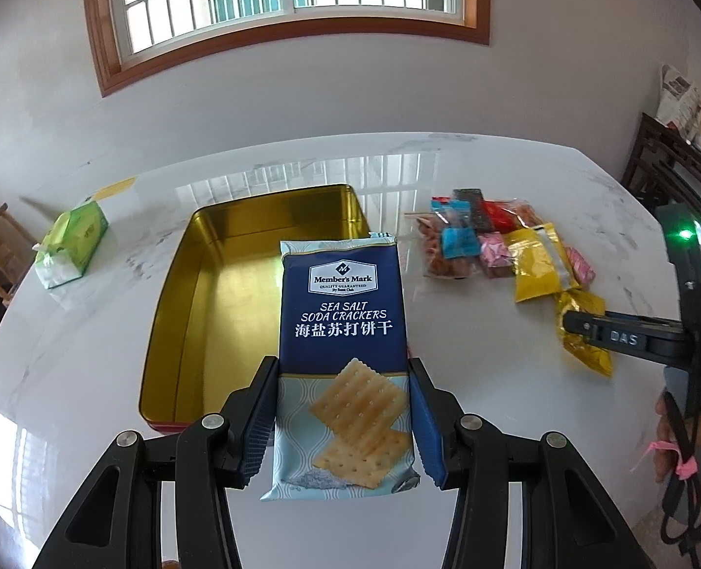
Measure how far the spot at column 501, row 72 and the spot at column 458, row 105 are from each other. In inches, please.
10.8
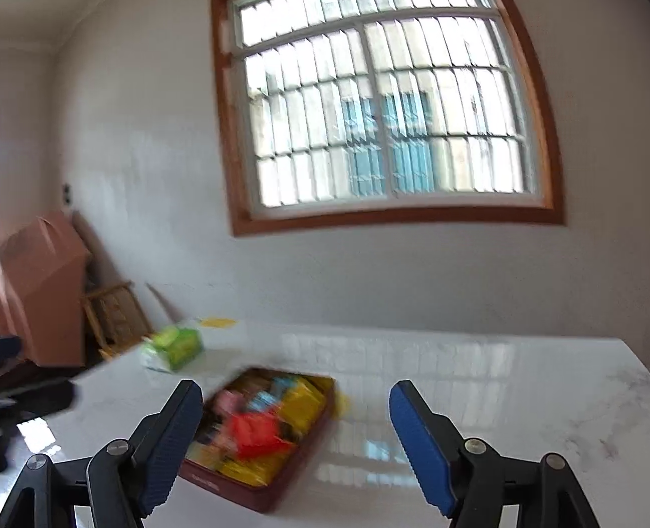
Measure how far the spot at column 84, row 356 and the spot at column 514, row 238 are from each other. In inches, please.
108.1
